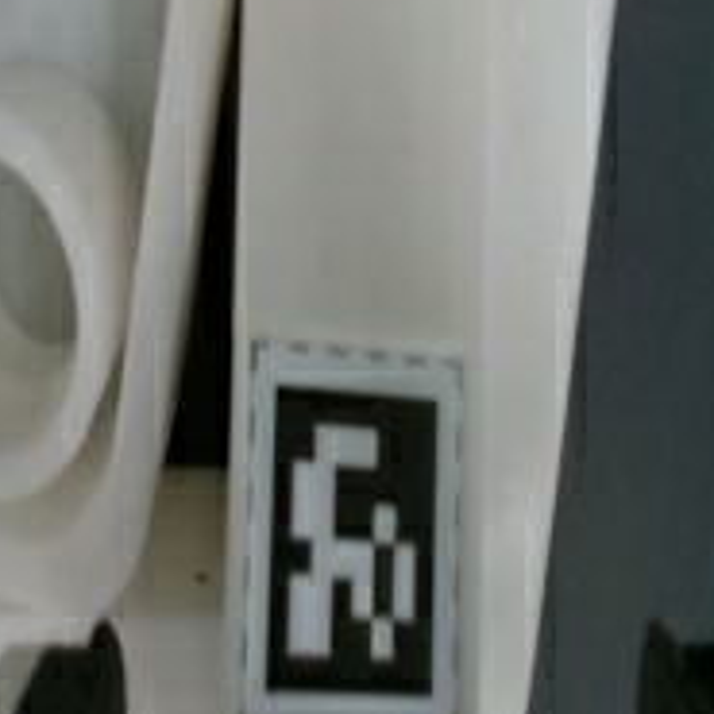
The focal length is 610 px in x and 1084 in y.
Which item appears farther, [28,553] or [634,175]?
[634,175]

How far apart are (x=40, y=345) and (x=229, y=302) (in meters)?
0.033

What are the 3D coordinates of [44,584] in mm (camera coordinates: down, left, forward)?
(20, 48, 94)

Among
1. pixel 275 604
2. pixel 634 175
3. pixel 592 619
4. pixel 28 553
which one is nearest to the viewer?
pixel 275 604

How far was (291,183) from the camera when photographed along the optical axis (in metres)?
0.075

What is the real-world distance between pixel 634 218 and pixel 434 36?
6.8cm

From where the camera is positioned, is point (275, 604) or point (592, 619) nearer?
point (275, 604)

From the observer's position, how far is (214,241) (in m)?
0.113

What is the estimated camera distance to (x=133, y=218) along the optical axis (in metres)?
0.097

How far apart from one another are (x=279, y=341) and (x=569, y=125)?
0.048 meters

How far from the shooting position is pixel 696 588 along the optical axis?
0.479ft

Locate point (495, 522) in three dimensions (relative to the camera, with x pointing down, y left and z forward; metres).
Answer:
(0.016, -0.023, 0.102)

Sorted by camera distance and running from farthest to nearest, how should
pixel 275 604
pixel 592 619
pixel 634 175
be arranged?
pixel 592 619 > pixel 634 175 > pixel 275 604

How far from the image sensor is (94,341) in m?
0.088

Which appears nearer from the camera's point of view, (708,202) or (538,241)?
(538,241)

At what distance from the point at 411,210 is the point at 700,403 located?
0.092 meters

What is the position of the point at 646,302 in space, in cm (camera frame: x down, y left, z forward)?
(-0.6, -6.1, 13.0)

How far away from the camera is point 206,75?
3.36 inches

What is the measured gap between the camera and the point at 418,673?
74mm

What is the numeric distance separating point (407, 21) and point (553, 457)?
0.159 feet

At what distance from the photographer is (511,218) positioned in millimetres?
92

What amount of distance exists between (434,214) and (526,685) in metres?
0.058

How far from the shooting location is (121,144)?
0.105 metres
